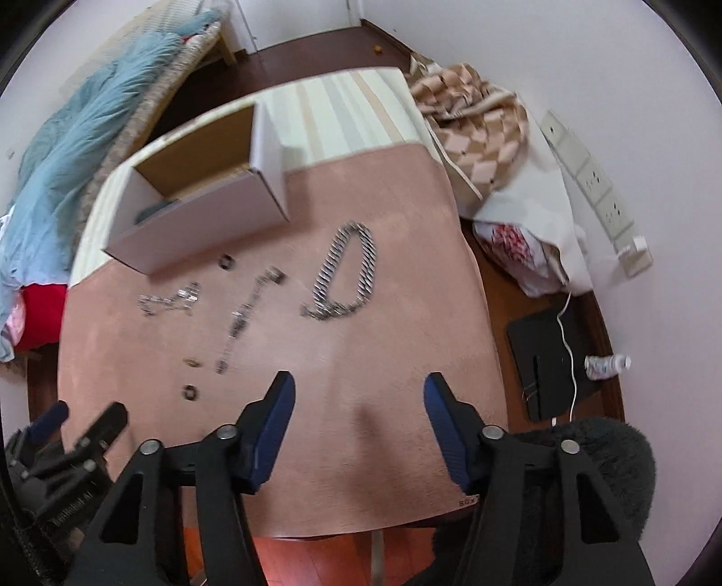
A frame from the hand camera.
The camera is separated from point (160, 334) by 0.22 m.
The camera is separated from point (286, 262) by 0.22 m.
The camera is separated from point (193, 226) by 0.20 m.
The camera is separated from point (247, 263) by 0.23 m.
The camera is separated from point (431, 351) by 0.19 m.
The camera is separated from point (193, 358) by 0.21 m.
